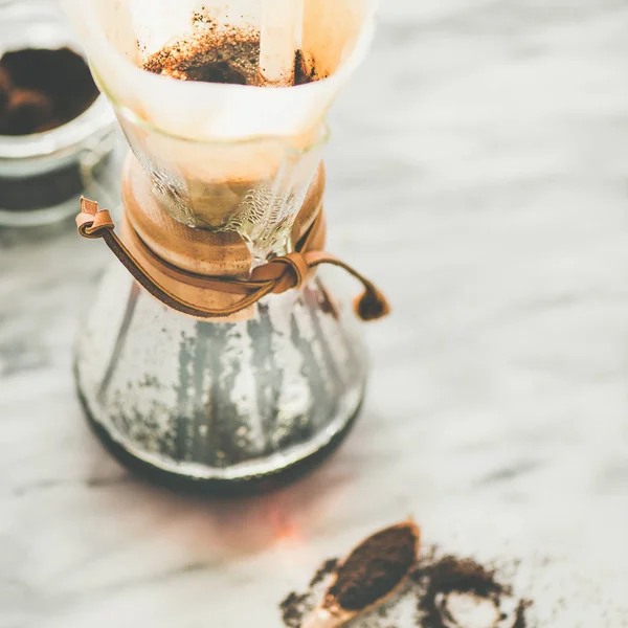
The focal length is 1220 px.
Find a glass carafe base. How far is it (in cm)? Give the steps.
Position in the image: (220, 386)
Edges: (77, 380), (362, 393)
Apparent size = √((362 − 77)² + (393 − 380)²) = 285 px
True size ≈ 13.0 cm
Distance from the camera = focal length × true size / apparent size = 1220 × 13.0 / 285 = 55.6 cm
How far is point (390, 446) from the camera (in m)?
0.63
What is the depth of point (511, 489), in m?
0.62
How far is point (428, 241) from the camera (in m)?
0.69
